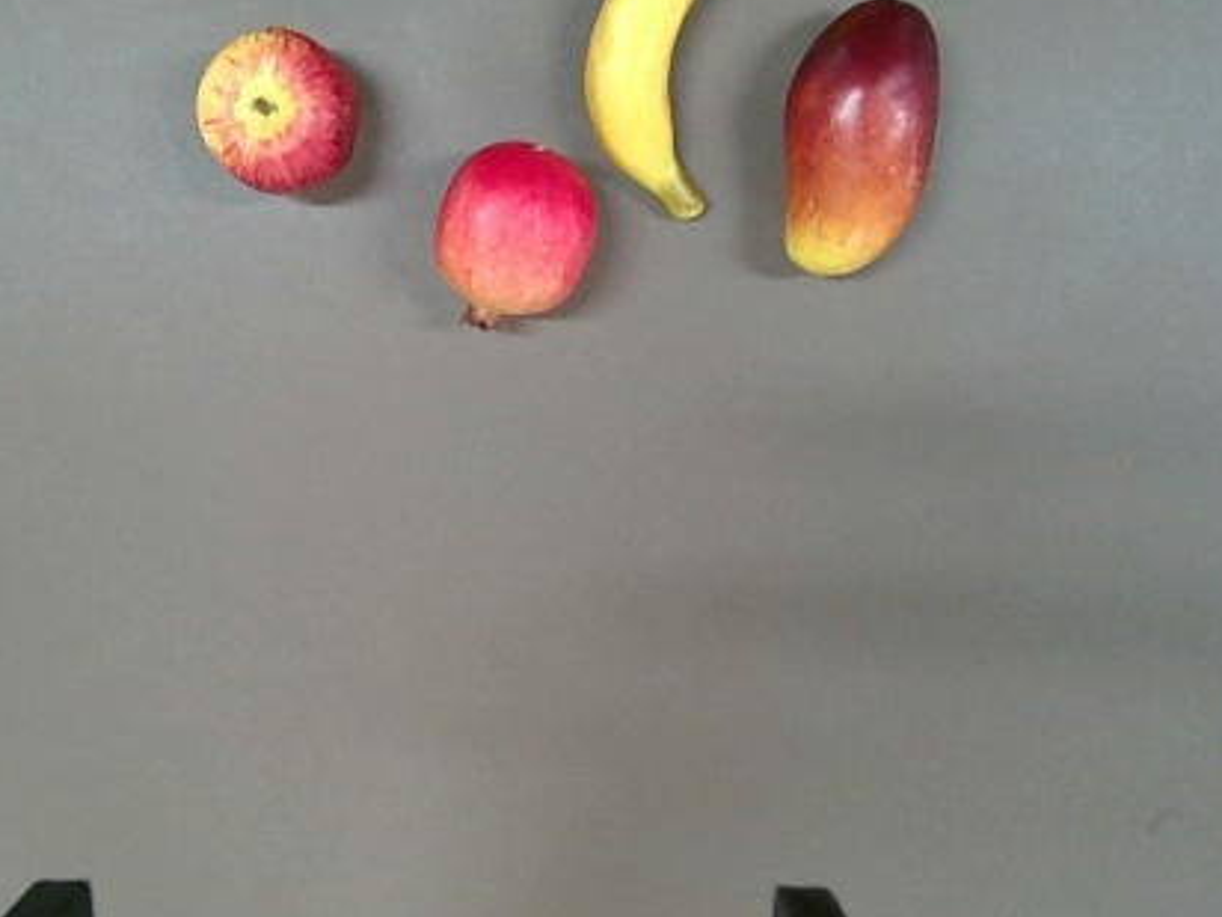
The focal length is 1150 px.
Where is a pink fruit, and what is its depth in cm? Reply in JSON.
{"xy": [517, 218], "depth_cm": 50.6}
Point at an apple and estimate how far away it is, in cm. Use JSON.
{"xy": [274, 90], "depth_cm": 50.9}
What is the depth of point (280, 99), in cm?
51.0
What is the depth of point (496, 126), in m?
0.566
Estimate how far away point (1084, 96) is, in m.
0.544
